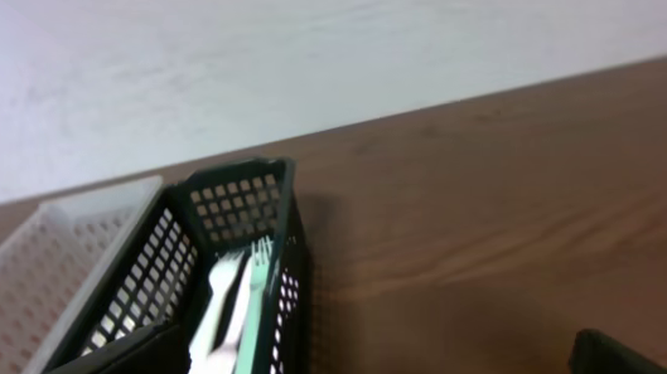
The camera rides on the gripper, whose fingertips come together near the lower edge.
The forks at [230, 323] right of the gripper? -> no
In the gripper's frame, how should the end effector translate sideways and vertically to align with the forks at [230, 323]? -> left 0.110 m, down 0.135 m
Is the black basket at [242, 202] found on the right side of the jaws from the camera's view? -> no
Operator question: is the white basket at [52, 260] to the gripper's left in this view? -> yes
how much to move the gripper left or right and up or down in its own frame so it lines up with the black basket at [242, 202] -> left 0.121 m, down 0.076 m
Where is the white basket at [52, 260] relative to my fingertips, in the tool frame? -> left 0.286 m, down 0.118 m, forward 0.230 m
